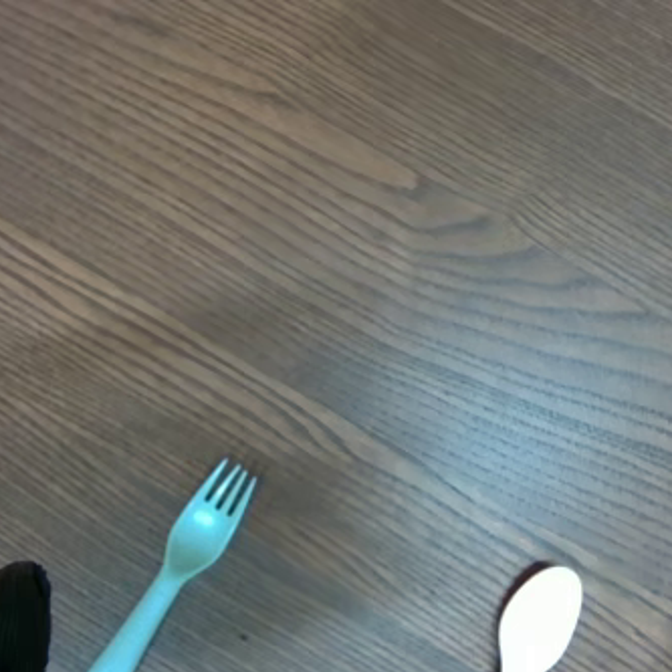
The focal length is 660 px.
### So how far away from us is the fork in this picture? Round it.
Close to 30 centimeters.

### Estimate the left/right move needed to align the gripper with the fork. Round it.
7 centimeters to the left, more or less.

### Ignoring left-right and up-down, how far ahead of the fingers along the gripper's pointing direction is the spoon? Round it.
That'd be 15 centimeters.

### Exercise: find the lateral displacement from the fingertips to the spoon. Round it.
Approximately 8 centimeters to the right.

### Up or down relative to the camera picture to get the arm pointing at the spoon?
Move down in the image.

